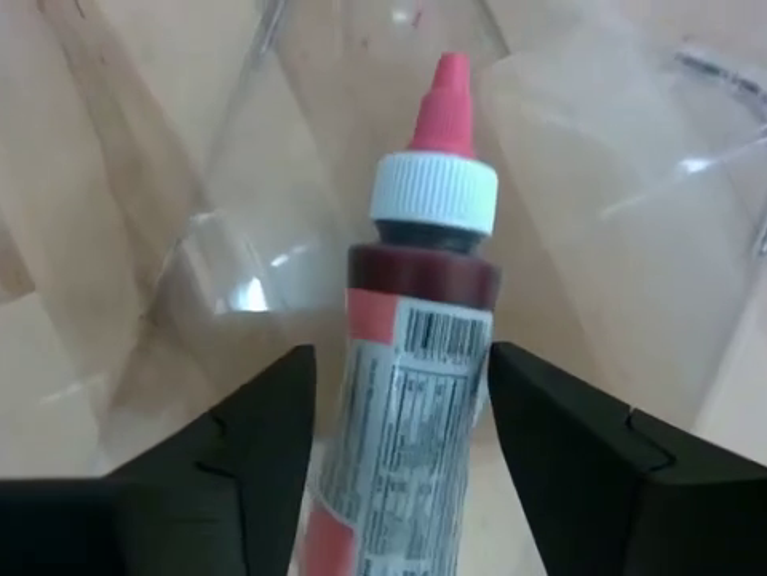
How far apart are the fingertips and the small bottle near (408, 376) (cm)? roughly 1.3 cm
